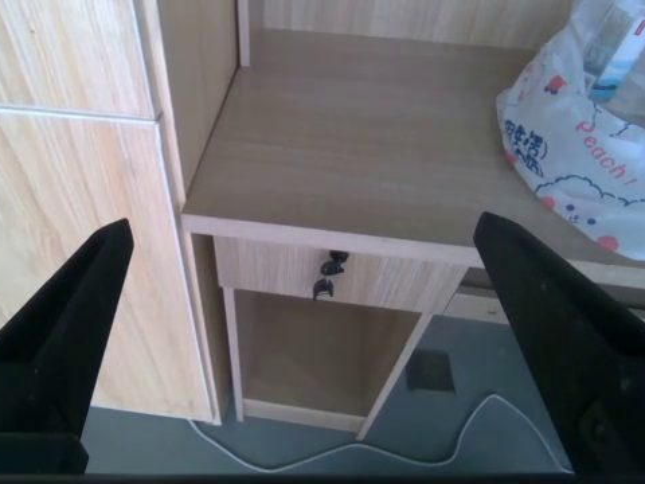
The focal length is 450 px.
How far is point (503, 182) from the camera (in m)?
0.51
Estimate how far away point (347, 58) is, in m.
0.69
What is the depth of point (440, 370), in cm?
112.0
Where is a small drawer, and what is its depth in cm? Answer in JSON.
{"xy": [390, 283], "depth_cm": 53.3}
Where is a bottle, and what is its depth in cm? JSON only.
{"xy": [632, 20], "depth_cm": 48.9}
